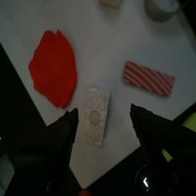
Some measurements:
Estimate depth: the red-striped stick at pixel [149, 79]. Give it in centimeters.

The range from the camera to the red-striped stick at pixel [149, 79] is 18.6 centimeters.

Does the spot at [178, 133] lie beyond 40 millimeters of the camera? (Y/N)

Y

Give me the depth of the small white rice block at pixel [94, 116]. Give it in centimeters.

The distance from the camera to the small white rice block at pixel [94, 116] is 19.8 centimeters.

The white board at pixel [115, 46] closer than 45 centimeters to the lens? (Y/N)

Y

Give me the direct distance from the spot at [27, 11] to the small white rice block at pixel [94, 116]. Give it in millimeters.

Going straight from the spot at [27, 11] to the small white rice block at pixel [94, 116] covers 188 millimeters.

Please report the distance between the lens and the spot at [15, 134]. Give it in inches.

The estimated depth of the spot at [15, 134] from the camera is 9.9 inches.

